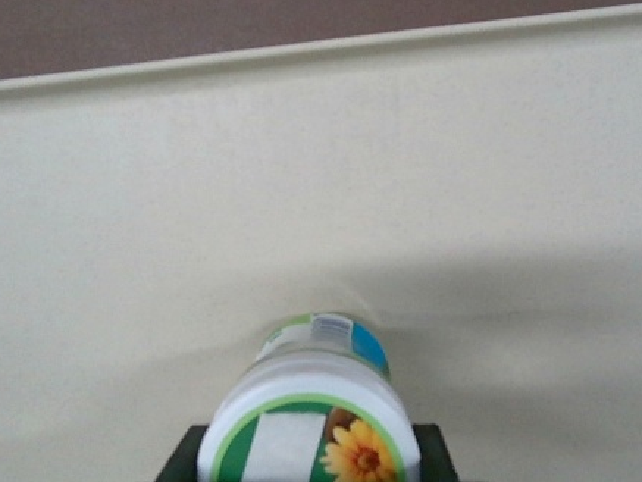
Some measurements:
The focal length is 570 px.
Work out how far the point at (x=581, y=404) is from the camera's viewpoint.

In camera coordinates, the point at (x=581, y=404) has a depth of 21.7 centimetres.

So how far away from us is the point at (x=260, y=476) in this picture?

By my estimate, the point at (x=260, y=476) is 13.2 centimetres from the camera.

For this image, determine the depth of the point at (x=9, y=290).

The camera is separated from the point at (x=9, y=290) by 22.9 centimetres.

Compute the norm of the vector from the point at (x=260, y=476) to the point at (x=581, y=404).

The actual distance between the point at (x=260, y=476) and the point at (x=581, y=404) is close to 14.6 centimetres.

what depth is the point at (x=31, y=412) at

From the lens, the point at (x=31, y=412) is about 23.2 centimetres away.

